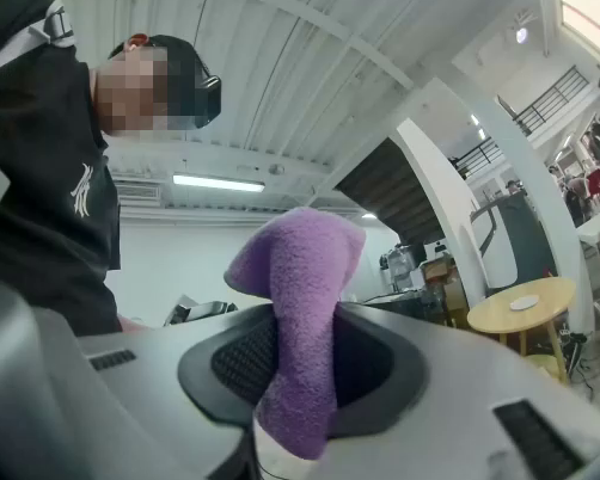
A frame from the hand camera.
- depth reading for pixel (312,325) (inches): 3.5
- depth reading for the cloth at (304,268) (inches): 3.5
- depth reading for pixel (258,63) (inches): 43.6
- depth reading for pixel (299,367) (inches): 3.5
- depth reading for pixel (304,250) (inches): 3.5
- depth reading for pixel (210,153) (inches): 72.1
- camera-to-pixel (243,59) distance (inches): 40.9
